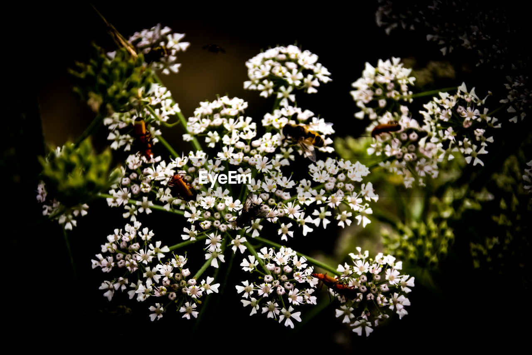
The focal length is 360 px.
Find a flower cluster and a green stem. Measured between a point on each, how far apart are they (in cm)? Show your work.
Flower cluster: pixel (224, 203), depth ~ 9.2 cm
Green stem: pixel (150, 207), depth ~ 9.5 cm
Gap in the image plane ~ 2.0 cm
Depth gap = 9.5 - 9.2 = 0.3 cm
Straight-line distance = sqrt(gap in the image plane**2 + depth gap**2) = sqrt(2.0**2 + 0.3**2) = 2.0 cm
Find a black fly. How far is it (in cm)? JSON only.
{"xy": [252, 210], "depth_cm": 8.9}
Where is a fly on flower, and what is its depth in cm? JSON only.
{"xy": [303, 138], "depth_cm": 9.6}
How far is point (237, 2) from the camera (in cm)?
13.3
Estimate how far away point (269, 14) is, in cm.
13.6
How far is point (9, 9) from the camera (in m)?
0.10
